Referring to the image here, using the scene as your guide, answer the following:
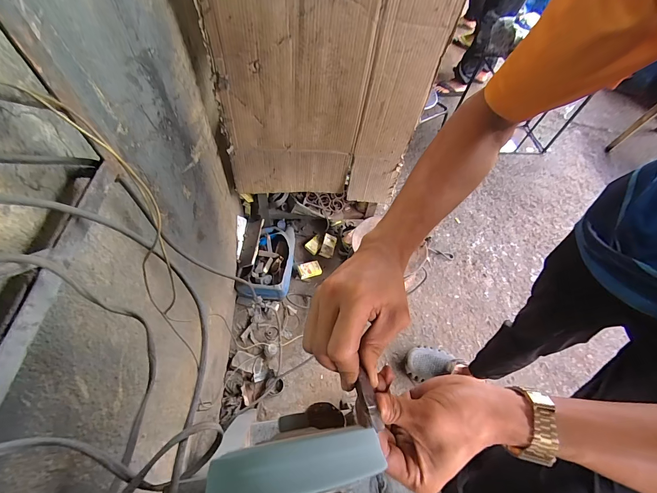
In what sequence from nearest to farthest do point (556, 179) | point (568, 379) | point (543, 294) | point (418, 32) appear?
point (543, 294) → point (418, 32) → point (568, 379) → point (556, 179)

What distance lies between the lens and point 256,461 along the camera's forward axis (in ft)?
0.529

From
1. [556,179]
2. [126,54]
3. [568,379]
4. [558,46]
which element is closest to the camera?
[558,46]

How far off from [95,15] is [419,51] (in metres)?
0.636

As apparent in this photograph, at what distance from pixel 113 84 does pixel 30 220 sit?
0.826ft

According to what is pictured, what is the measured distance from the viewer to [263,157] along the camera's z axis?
99.1 cm

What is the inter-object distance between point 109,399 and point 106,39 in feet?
1.745

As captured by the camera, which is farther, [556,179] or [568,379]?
[556,179]

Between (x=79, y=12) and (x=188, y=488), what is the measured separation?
56.6 cm

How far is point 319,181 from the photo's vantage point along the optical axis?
1098 mm

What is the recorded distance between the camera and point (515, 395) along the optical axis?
26.4 cm

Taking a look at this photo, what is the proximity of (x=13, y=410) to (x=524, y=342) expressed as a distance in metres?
0.822

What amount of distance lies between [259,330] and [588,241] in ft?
3.228

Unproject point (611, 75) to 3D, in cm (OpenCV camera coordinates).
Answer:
(26.1, -15.8, 28.8)

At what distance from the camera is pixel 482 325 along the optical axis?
4.045ft

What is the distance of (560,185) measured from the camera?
5.683ft

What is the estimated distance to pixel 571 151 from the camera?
1.874 m

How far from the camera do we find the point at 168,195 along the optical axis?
649 millimetres

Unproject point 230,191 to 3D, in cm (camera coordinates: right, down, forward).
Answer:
(-35.7, -20.2, 113.9)

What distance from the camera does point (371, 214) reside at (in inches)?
50.36

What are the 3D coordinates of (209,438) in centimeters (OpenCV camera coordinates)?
(-33.5, 54.2, 88.2)

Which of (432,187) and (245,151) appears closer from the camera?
(432,187)

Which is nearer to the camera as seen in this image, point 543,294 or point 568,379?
point 543,294
